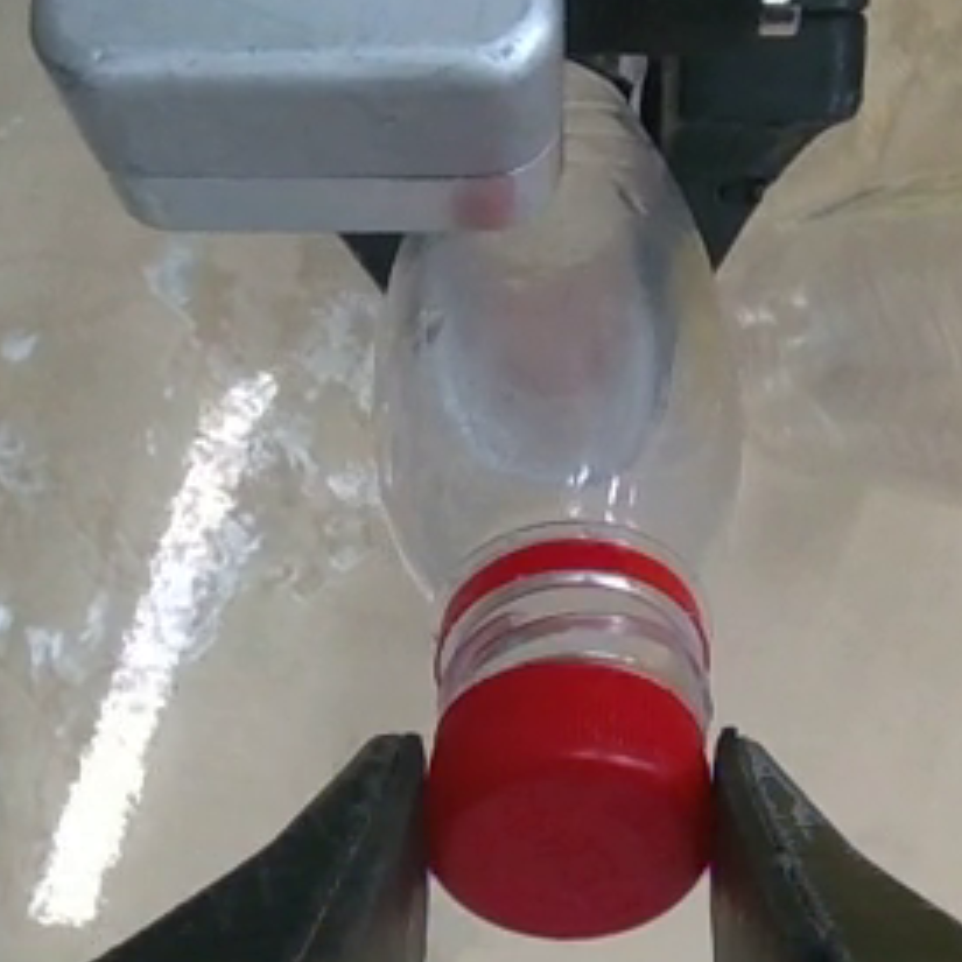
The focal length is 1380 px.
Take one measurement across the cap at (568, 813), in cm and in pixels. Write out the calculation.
Real span ≈ 3.1 cm
Edges: (568, 662), (568, 939)
Span in the image = 939 - 662 = 277 px
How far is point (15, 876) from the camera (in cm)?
40.7
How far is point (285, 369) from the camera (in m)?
0.405
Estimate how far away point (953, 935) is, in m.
0.092
